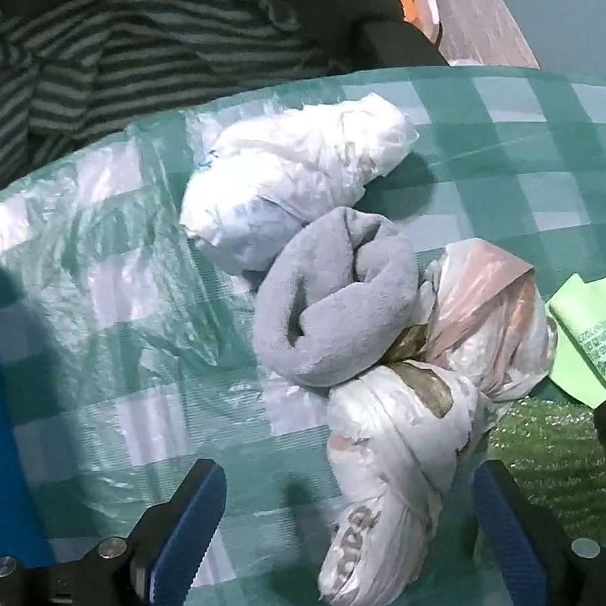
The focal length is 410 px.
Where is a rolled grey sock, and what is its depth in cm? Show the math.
Pixel: (343, 312)
Edge pixels: (280, 253), (388, 347)
Size in pixels = √((388 − 280)² + (347 − 253)²) = 143 px
True size ≈ 4.6 cm
Distance from the camera = focal length × true size / size in pixels = 410 × 4.6 / 143 = 13.2 cm
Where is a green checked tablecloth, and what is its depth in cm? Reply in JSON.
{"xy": [95, 373], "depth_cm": 15.5}
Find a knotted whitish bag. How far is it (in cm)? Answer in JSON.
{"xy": [403, 460], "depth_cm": 12.3}
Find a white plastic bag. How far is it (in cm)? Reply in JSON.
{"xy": [296, 185], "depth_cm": 12.6}
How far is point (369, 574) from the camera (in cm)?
11.6
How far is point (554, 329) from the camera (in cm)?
16.2
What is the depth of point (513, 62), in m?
0.547
